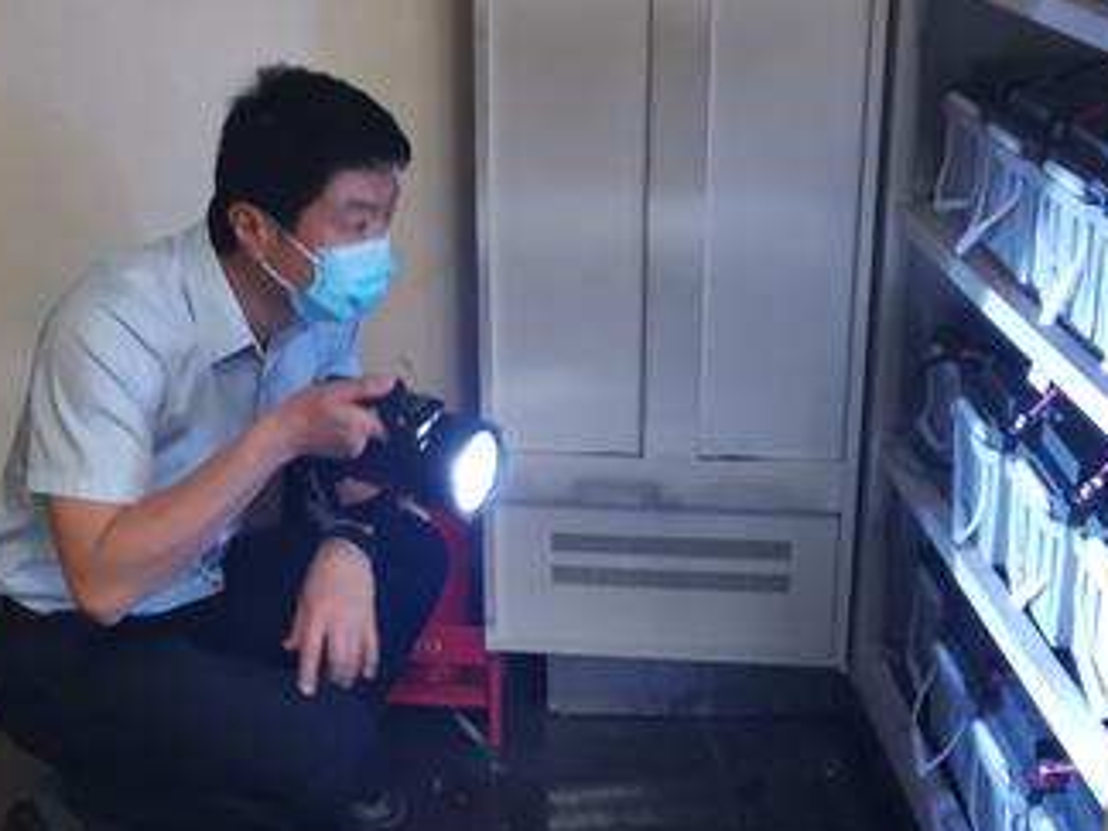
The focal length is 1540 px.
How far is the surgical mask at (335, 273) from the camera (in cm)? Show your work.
Edges: (283, 283), (389, 283)
Physical span ≈ 11.3 cm
Apparent span = 389 - 283 = 106 px
Distance from the camera = focal length · physical span / apparent span = 1540 · 11.3 / 106 = 164.2 cm
